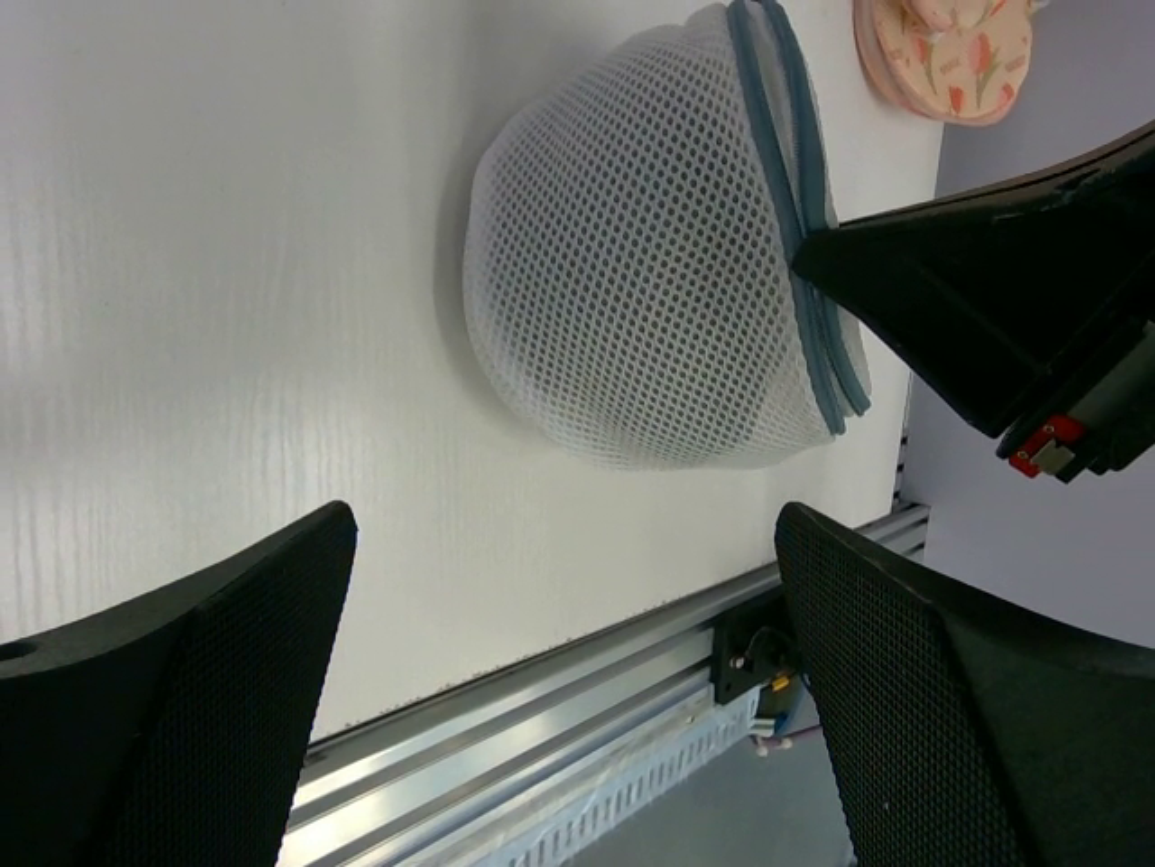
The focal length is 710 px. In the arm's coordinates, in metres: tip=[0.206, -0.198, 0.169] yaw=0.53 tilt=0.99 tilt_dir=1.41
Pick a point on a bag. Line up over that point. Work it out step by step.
Bag: at (632, 271)
Spot straight below the gripper: (268, 433)
Offset right in the picture ≈ 0.091 m
Offset up in the picture ≈ 0.058 m
Picture right, in the arm's axes = (cos(yaw), sin(yaw)) = (cos(0.53), sin(0.53)) = (0.863, 0.506)
Picture up, in the arm's axes = (-sin(yaw), cos(yaw)) = (-0.506, 0.863)
Move = offset right × picture right + offset up × picture up = 0.091 × (0.863, 0.506) + 0.058 × (-0.506, 0.863) = (0.049, 0.096) m
Target = tip + move = (0.206, -0.198) + (0.049, 0.096) = (0.255, -0.102) m
Length of the move = √(0.049² + 0.096²) = 0.108 m
Lined up to begin with (within 0.02 m)? 0.108 ≥ 0.02, so no
